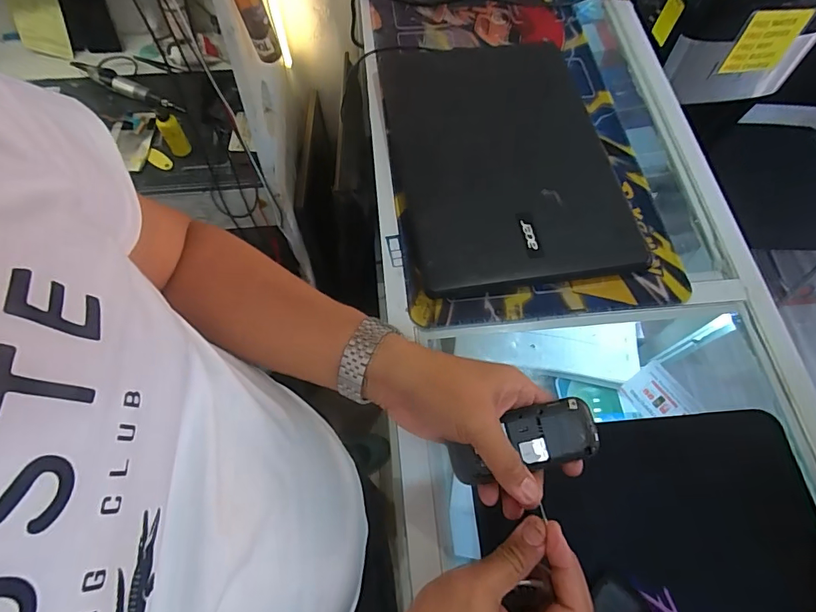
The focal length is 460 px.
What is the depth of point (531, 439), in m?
0.326
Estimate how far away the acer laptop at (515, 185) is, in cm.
53.7
